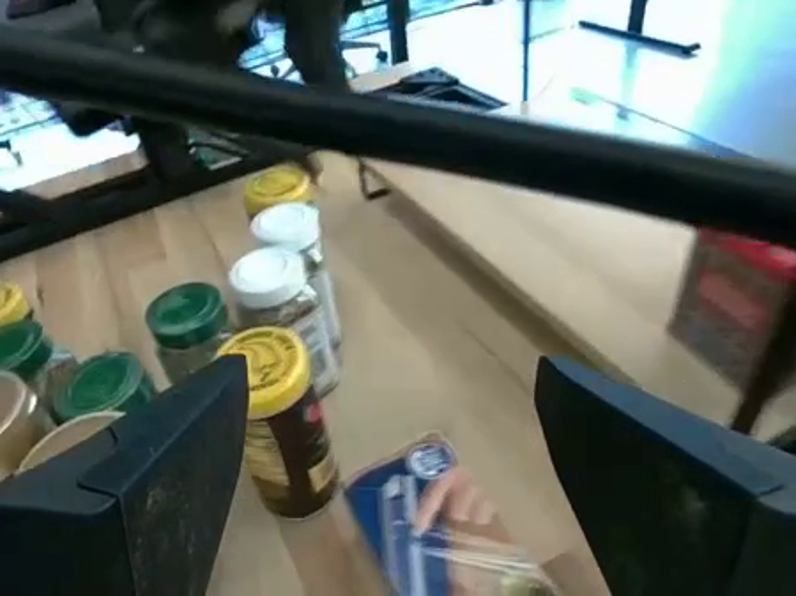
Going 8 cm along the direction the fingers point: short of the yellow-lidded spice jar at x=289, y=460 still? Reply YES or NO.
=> YES
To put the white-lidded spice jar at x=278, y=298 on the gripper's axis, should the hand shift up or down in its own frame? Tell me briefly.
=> Shift down.
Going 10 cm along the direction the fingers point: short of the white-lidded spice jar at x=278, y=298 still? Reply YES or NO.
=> YES
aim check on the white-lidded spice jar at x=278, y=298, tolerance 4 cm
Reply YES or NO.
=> NO
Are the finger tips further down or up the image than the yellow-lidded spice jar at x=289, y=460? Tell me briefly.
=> The finger tips are further up in the image.
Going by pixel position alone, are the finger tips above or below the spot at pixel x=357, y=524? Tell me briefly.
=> In the photo, the finger tips are above the spot at pixel x=357, y=524.
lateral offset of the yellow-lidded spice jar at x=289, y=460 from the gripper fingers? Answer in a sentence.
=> The left-right offset of the yellow-lidded spice jar at x=289, y=460 with respect to the end effector is 3.7 cm to the left.
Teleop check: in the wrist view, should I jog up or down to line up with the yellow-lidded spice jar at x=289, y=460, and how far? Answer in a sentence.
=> Looking through the wrist camera, the vertical separation between the gripper's forward line and the yellow-lidded spice jar at x=289, y=460 is 13.1 cm down.
